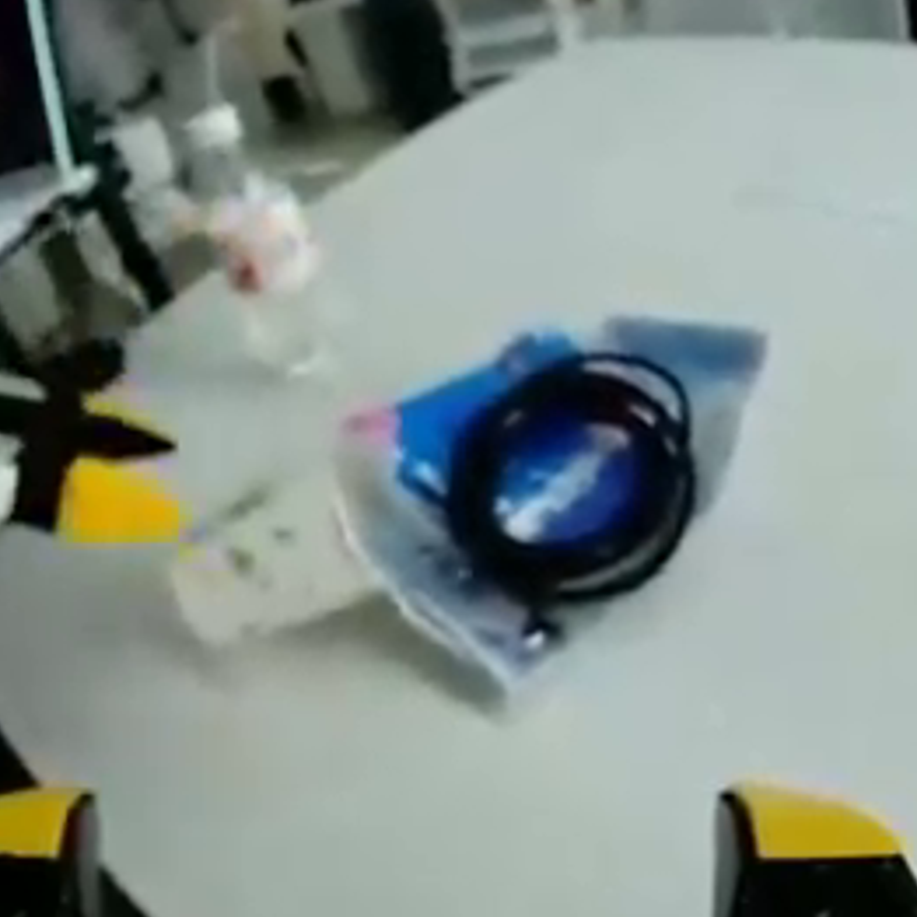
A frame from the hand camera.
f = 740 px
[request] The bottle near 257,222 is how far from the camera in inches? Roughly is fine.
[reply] 16 in.
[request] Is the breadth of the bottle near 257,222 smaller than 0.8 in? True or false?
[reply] False.
